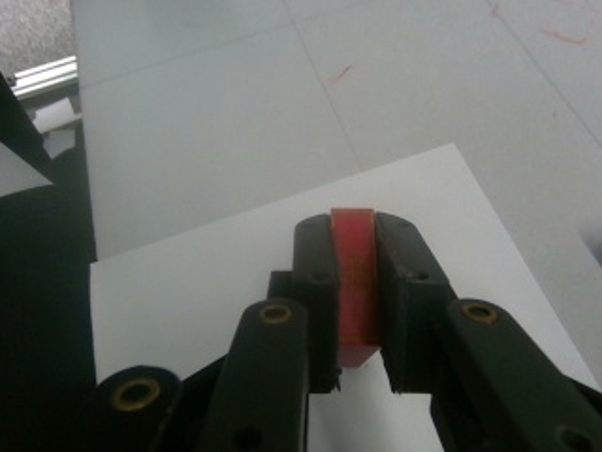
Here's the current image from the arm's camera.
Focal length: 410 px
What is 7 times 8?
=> 7 times 8 is 56.
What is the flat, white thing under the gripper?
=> It is a sheet of paper.
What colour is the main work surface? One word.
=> Grey
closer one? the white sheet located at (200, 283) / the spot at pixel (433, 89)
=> the white sheet located at (200, 283)
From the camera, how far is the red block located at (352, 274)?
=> 94 millimeters
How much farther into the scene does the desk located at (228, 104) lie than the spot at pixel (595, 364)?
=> 58 millimeters
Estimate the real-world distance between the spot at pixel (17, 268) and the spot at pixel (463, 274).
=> 167 millimeters
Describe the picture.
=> A black robotic gripper holds a small red block above a white sheet of paper on a grey surface.
